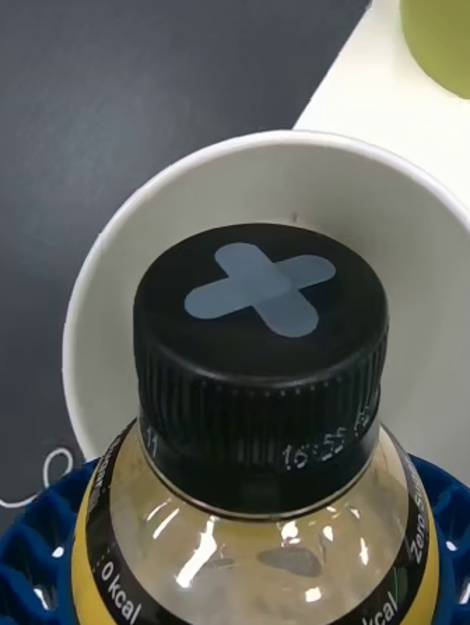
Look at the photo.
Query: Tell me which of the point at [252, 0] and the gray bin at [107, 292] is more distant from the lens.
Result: The point at [252, 0]
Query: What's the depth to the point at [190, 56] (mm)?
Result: 1159 mm
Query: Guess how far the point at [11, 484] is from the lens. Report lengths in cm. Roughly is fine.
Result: 132 cm
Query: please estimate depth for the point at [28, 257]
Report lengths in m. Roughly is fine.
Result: 1.25 m
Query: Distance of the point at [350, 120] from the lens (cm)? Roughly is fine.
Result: 45 cm
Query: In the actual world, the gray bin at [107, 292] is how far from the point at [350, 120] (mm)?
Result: 285 mm
